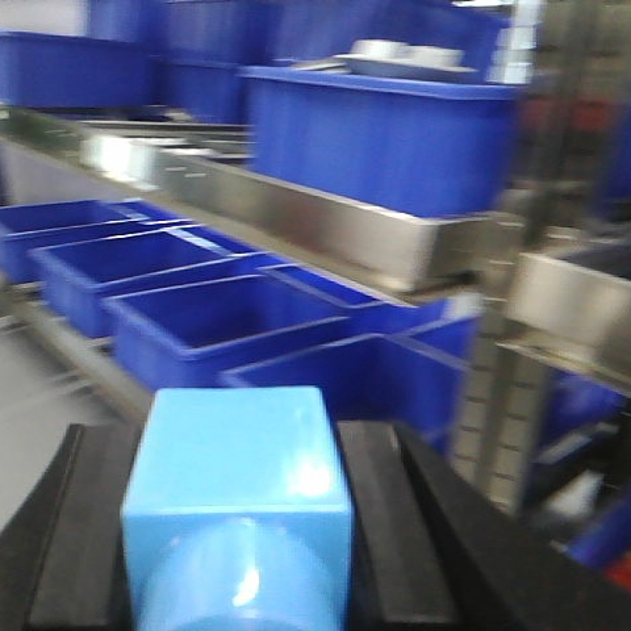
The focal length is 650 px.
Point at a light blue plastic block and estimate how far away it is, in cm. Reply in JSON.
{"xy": [241, 454], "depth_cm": 9.8}
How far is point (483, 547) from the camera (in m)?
0.079
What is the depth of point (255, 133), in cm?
96.0
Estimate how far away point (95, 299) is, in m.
1.533
